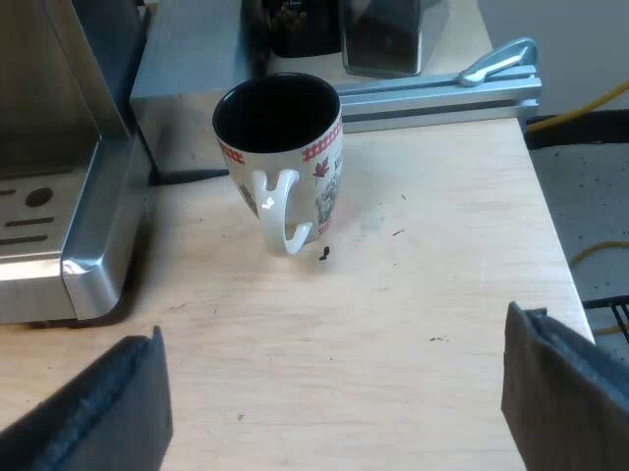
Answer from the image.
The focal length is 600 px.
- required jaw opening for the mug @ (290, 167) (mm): 75
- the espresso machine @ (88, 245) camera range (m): 0.38
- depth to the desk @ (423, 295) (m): 0.40
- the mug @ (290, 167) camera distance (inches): 14
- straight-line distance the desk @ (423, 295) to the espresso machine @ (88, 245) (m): 0.22
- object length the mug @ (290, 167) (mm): 118
